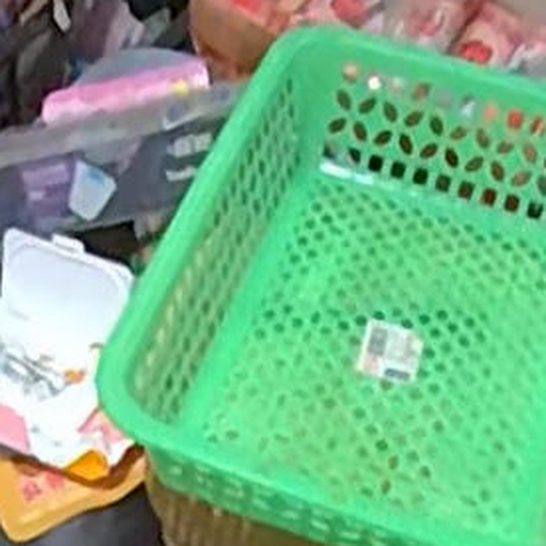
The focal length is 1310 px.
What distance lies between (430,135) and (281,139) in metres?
0.087

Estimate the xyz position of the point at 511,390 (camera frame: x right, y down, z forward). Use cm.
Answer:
(11.7, 5.8, 65.1)

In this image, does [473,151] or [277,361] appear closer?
[277,361]

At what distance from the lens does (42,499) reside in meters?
0.690

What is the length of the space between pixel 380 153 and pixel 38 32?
0.859ft

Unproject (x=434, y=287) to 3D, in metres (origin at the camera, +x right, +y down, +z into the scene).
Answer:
(0.084, 0.008, 0.694)

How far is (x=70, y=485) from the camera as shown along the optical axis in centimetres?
69.3

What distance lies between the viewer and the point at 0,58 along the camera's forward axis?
0.849 metres

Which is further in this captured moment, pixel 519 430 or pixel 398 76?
pixel 398 76

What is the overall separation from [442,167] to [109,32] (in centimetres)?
35.6

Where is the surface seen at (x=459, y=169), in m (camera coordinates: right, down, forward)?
(0.102, -0.056, 0.733)

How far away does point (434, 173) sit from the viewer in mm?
737

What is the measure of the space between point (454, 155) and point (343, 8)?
0.143 metres

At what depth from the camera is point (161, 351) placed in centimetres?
59.2

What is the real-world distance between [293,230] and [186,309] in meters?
0.106

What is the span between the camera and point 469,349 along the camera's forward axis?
66.6 centimetres

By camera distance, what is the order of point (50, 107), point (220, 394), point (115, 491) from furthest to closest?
point (50, 107)
point (115, 491)
point (220, 394)

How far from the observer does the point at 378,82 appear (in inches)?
28.85

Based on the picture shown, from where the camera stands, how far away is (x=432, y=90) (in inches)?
28.96

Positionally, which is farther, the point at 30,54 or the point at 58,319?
the point at 30,54

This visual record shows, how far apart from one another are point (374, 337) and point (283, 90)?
0.458 ft

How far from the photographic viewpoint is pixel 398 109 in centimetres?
73.4

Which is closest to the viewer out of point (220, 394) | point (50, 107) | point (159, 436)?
point (159, 436)
